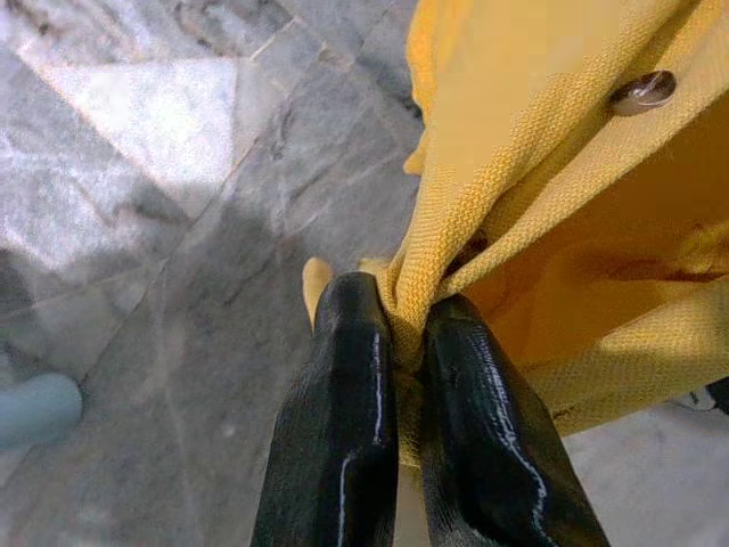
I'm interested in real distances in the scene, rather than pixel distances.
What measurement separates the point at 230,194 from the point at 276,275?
0.131m

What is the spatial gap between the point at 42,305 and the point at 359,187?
474mm

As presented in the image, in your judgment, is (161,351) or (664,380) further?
(161,351)

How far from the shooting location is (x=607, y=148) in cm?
7.9

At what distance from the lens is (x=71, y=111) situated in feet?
2.148

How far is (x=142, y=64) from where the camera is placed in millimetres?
658

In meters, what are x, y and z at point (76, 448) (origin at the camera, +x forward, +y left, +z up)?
(0.643, 0.408, -0.246)

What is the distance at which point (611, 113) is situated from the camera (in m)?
0.083

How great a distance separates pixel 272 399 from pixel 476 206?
618 millimetres

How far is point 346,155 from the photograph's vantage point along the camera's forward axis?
0.657 meters

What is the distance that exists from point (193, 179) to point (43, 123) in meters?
0.226

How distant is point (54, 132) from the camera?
0.653m

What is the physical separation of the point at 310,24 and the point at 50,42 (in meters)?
0.370

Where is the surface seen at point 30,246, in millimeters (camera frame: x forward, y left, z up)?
(648, 476, 35)

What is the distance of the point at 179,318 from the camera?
25.47 inches

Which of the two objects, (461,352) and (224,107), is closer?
(461,352)

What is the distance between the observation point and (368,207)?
655mm

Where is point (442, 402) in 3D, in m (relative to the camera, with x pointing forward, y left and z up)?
(0.064, -0.010, -0.018)

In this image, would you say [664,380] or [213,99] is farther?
[213,99]

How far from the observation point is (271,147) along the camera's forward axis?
0.655 m

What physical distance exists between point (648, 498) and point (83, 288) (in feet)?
2.852
